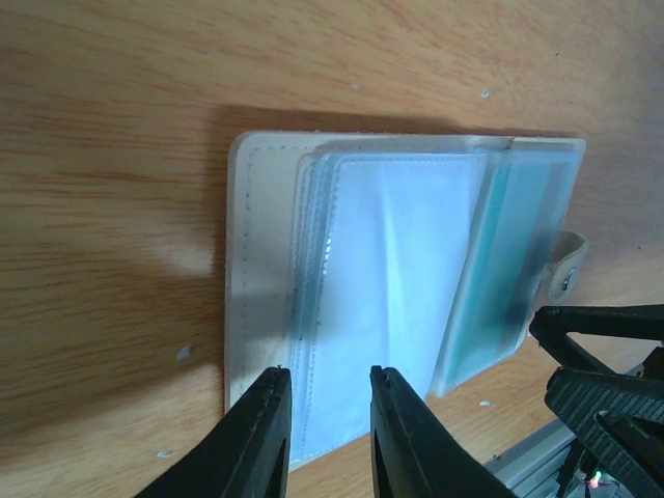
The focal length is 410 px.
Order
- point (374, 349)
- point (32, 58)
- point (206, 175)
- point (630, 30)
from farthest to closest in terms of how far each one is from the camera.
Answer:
point (630, 30), point (374, 349), point (206, 175), point (32, 58)

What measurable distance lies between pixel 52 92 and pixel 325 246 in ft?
0.197

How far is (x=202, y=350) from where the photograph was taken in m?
0.098

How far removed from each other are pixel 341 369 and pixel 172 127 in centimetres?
7.9

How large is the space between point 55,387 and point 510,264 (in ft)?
0.483

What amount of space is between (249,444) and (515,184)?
0.385ft

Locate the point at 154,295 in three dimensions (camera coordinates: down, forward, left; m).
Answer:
(0.010, 0.085, 0.037)

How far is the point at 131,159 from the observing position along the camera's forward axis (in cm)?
7.4

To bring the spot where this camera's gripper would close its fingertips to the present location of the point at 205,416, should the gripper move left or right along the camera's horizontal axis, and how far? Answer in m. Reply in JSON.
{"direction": "left", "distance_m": 0.033}

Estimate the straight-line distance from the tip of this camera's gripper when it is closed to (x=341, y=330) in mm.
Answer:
20

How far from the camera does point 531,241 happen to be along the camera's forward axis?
0.526 ft

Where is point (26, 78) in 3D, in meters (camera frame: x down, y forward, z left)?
(-0.025, 0.061, 0.046)

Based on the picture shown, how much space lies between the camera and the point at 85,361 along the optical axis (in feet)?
0.268

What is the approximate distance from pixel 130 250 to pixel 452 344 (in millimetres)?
117

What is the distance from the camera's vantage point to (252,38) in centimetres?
7.9

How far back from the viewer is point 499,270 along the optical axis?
0.152 meters

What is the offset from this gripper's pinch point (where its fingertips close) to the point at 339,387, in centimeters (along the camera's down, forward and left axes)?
(0.8, 2.4, -0.3)

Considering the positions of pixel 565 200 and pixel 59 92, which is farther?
pixel 565 200

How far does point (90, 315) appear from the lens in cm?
7.9

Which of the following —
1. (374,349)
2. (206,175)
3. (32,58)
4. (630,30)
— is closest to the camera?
(32,58)

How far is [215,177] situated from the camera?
84 millimetres

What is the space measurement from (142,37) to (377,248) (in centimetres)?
6.9

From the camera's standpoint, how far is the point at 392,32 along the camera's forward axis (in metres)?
0.097

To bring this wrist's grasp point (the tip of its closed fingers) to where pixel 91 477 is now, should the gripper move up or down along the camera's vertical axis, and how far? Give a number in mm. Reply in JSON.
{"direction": "down", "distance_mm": 19}

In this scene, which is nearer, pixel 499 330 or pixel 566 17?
pixel 566 17

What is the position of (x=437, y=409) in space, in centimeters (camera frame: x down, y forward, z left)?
(7.5, 18.5, -5.0)
